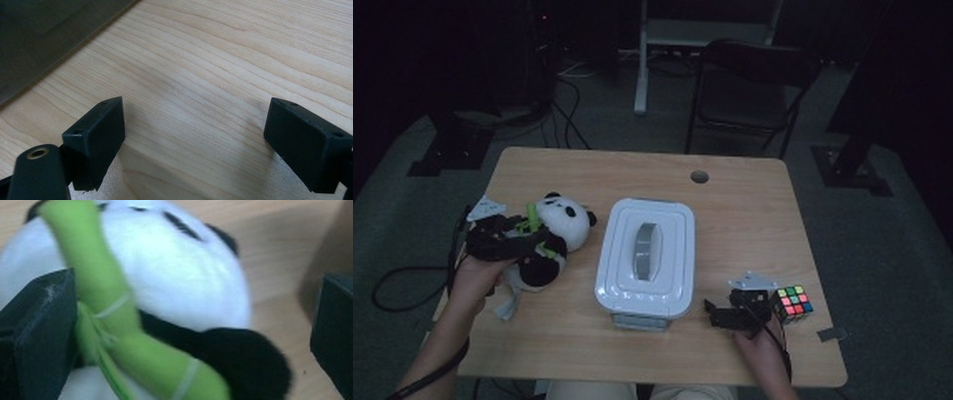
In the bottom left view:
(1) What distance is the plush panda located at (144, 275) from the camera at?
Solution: About 0.155 meters
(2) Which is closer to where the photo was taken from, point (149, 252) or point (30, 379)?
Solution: Point (30, 379)
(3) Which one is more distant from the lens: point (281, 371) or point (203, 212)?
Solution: Point (203, 212)
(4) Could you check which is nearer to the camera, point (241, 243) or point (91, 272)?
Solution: Point (91, 272)
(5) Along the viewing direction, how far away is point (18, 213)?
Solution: About 0.301 meters
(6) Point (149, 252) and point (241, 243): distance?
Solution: About 0.188 meters
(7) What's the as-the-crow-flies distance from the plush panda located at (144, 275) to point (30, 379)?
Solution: About 0.090 meters
